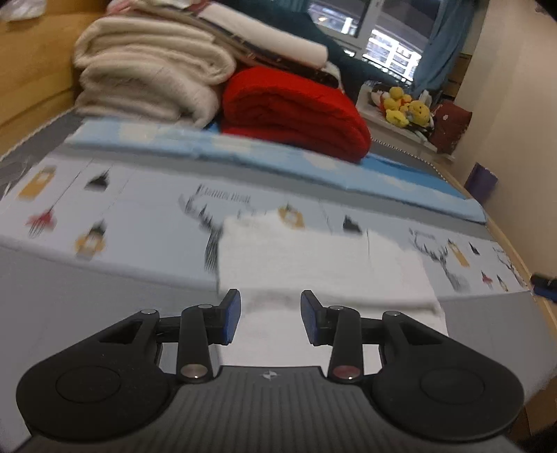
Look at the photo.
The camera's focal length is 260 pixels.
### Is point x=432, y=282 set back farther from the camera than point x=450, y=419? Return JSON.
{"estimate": true}

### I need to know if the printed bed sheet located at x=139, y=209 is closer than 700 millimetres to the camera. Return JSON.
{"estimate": true}

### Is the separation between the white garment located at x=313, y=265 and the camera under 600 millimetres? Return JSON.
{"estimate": true}

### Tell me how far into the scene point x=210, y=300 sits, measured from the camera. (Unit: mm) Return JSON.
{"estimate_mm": 362}

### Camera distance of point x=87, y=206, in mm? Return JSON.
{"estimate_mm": 415}

